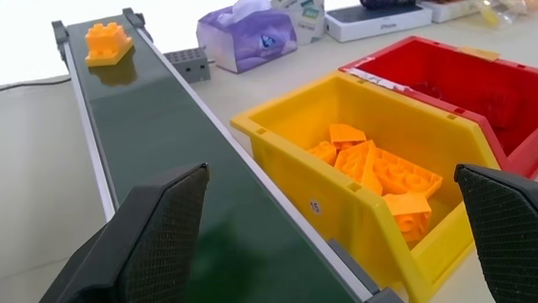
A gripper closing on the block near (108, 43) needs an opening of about 5.1 centimeters.
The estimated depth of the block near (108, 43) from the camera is 42.6 centimeters.
